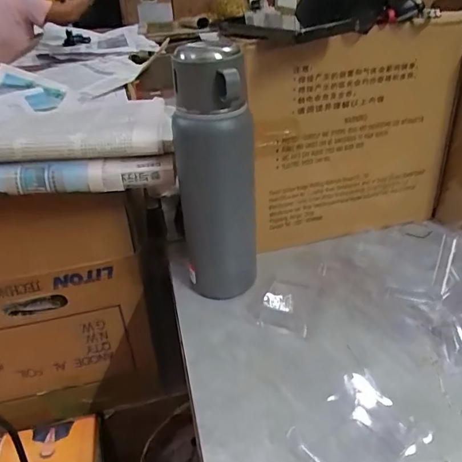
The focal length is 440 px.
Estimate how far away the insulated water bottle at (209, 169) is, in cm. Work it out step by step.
Opposite edges: (209, 40), (219, 299)
True span: about 27.8 cm
Apparent span = sqrt((219 - 209)^2 + (299 - 40)^2) = 259 px
Depth = focal length * true span / apparent span = 440 * 27.8 / 259 = 47.2 cm
